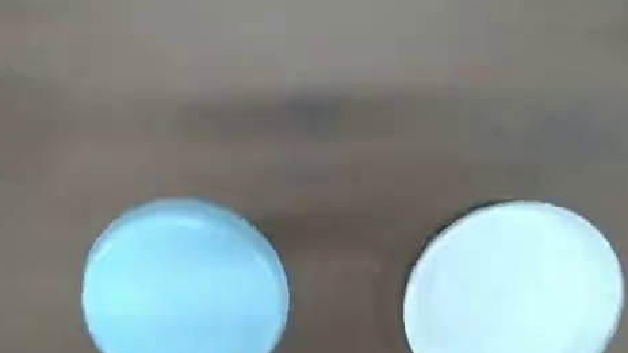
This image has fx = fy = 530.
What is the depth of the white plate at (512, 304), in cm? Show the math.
Actual span ≈ 18.9 cm
Edge pixels: (404, 301), (623, 301)
Span in pixels = 623 - 404 = 219 px
Distance from the camera = focal length × actual span / span in pixels = 530 × 18.9 / 219 = 45.7 cm
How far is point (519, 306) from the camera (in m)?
0.455
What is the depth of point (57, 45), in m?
0.407
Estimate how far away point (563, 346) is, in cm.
46.5
